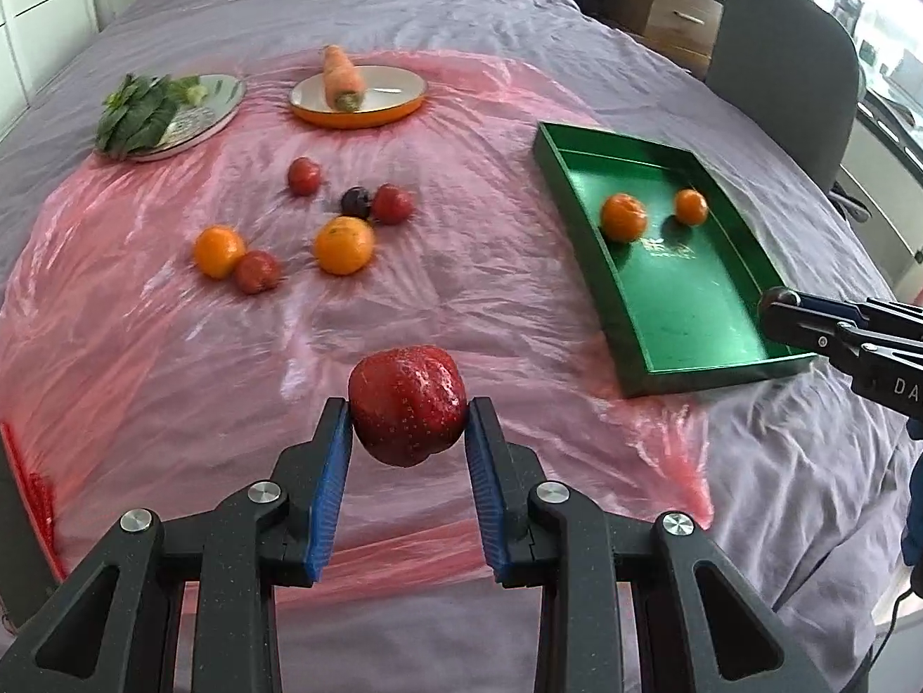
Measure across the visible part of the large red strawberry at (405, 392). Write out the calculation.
Physical span: about 3.3 cm
Endpoints: (395, 347), (422, 462)
Apparent span = sqrt((422 - 395)^2 + (462 - 347)^2) = 118 px
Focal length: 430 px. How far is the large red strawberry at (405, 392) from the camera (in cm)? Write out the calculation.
Depth = focal length * physical span / apparent span = 430 * 3.3 / 118 = 12.0 cm
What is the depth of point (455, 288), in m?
0.31
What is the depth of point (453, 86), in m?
0.52
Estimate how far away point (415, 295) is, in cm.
30.3
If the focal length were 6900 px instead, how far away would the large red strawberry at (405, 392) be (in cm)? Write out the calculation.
Depth = focal length * physical span / apparent span = 6900 * 3.3 / 118 = 193.0 cm
